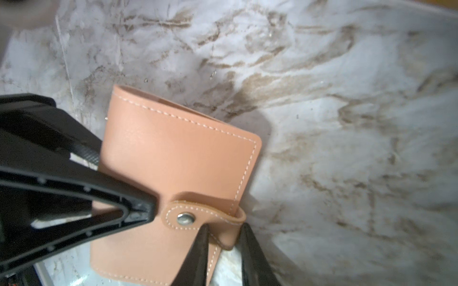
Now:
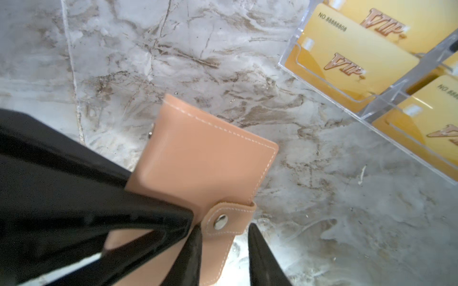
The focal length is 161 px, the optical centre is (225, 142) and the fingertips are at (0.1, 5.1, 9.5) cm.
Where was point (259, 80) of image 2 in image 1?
[255, 24]
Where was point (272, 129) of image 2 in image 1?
[281, 114]
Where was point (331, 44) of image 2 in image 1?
out of view
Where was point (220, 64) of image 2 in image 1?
[193, 16]
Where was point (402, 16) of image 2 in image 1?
out of view
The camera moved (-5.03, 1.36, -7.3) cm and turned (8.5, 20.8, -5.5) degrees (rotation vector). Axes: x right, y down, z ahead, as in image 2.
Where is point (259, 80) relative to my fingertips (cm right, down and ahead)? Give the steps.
Same point in image 1: (255, 24)
Lens distortion: small
Corrected for the turn = (255, 24) rotated by (-8.5, -20.8, 5.5) degrees = (205, 59)
Parallax in x = 205 − 259 = -54 px
Pixels from centre = 205 − 225 = -20 px
Depth = (focal length × move right − pixels from centre × move ahead) ÷ parallax = (161 × (-5.03) − (-20) × (-7.3)) ÷ (-54) = (-809.83 − 146) ÷ (-54) = -955.83 ÷ (-54) = 17.7 cm
Right of the camera ≈ 3.7 cm
Down from the camera ≈ -6.3 cm
From the fingertips = (right, down, depth) − fingertips = (3.7, -6.3, 17.7) − (0.1, 5.1, 9.5) = (3.6, -11.4, 8.2) cm
Would the fingertips close on that exact spot? no
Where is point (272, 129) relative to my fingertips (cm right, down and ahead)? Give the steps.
Same point in image 1: (281, 114)
Lens distortion: small
Corrected for the turn = (281, 114) rotated by (-8.5, -20.8, 5.5) degrees = (221, 142)
Parallax in x = 221 − 272 = -51 px
Pixels from centre = 221 − 225 = -4 px
Depth = (focal length × move right − pixels from centre × move ahead) ÷ parallax = (161 × (-5.03) − (-4) × (-7.3)) ÷ (-51) = (-809.83 − 29.2) ÷ (-51) = -839.03 ÷ (-51) = 16.5 cm
Right of the camera = (x − centre x) × depth ÷ focal length = (272 − 225) × 16.5 ÷ 161 = 4.8 cm
Down from the camera = (y − centre y) × depth ÷ focal length = (129 − 142) × 16.5 ÷ 161 = -1.3 cm
From the fingertips = (right, down, depth) − fingertips = (4.8, -1.3, 16.5) − (0.1, 5.1, 9.5) = (4.7, -6.4, 7.0) cm
Would the fingertips close on that exact spot? no
